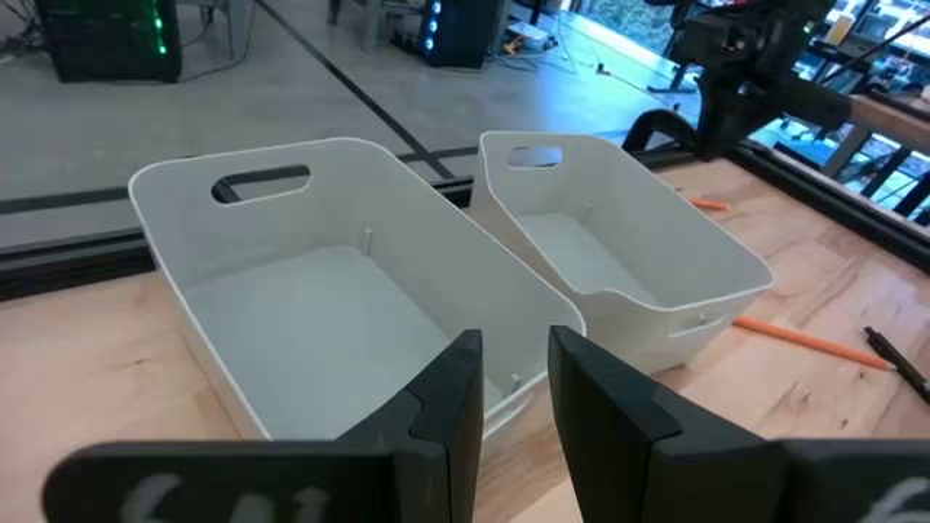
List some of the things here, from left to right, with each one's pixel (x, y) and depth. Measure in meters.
- black computer tower: [85, 39]; 1.914 m
- white plastic bin: [308, 308]; 0.285 m
- black computer tower: [458, 34]; 3.118 m
- white plastic bin: [653, 279]; 0.395 m
- orange marker: [759, 326]; 0.390 m

